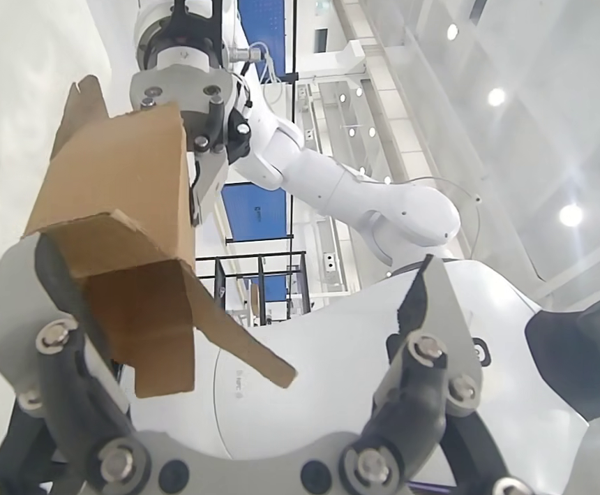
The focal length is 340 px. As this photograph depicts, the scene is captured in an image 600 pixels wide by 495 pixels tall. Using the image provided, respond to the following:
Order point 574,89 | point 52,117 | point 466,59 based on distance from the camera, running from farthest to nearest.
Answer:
1. point 466,59
2. point 574,89
3. point 52,117

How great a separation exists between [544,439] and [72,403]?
460 mm

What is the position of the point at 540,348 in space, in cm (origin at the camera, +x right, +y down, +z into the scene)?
(27.1, 11.3, 40.7)

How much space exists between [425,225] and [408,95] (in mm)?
5925

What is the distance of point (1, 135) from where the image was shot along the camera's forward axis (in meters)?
0.280

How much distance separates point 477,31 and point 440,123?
1.210 m

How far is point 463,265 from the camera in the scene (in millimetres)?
479

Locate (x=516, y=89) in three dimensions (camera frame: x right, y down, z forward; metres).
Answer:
(2.571, -1.881, 4.188)

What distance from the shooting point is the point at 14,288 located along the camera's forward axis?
3.06 inches

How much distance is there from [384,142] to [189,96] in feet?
19.755

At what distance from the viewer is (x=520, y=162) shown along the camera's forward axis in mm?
4321

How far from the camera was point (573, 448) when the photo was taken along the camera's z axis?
15.46 inches

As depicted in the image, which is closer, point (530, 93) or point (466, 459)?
point (466, 459)

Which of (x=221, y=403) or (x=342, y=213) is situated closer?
(x=221, y=403)

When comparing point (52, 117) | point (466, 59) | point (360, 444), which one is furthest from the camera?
point (466, 59)

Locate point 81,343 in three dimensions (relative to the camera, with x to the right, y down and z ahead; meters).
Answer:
(-0.052, 0.023, 0.074)

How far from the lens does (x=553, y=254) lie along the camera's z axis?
4147 mm

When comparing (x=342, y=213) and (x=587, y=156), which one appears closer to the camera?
(x=342, y=213)

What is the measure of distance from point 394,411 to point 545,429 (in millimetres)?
411

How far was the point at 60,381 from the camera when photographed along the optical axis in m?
0.065

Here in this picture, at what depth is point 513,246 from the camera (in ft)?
14.536

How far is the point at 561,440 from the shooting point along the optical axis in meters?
0.380

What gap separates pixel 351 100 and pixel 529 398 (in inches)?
255.69
